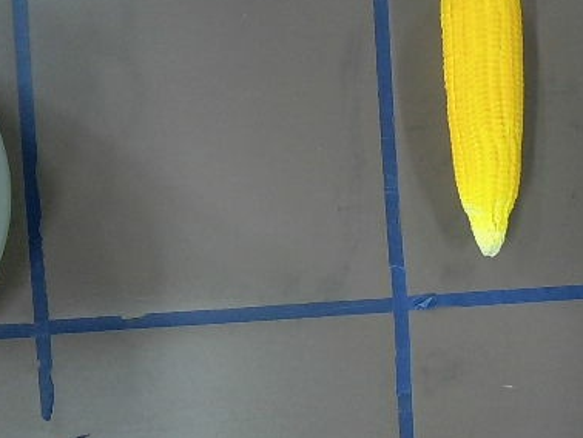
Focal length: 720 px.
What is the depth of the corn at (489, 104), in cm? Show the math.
True size ≈ 4.6 cm
Endpoints: (448, 106), (522, 104)
Size in pixels = √((522 - 448)² + (106 - 104)²) = 74 px
Depth = focal length · true size / size in pixels = 720 · 4.6 / 74 = 44.8 cm
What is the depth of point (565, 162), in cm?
48.9
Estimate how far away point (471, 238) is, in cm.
48.9
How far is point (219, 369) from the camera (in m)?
0.490
